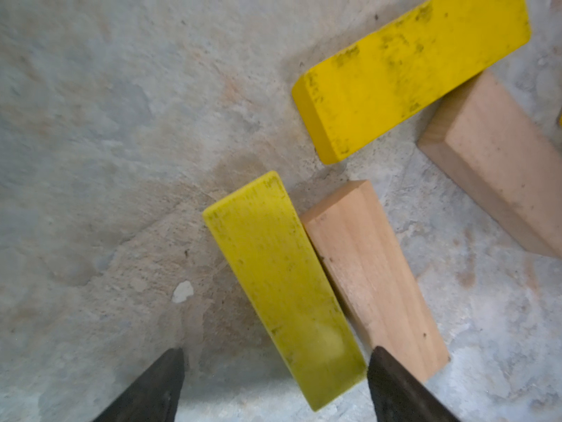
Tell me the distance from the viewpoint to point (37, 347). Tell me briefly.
Roughly 0.078 meters from the viewpoint.
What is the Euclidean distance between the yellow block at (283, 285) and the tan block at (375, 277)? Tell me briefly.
About 0.037 meters apart.
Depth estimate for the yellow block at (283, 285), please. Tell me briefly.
0.079 meters or so.
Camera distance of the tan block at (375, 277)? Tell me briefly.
0.091 meters or so.
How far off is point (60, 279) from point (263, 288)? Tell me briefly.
~0.070 meters
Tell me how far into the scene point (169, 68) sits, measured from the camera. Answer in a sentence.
It's roughly 0.079 meters from the lens.
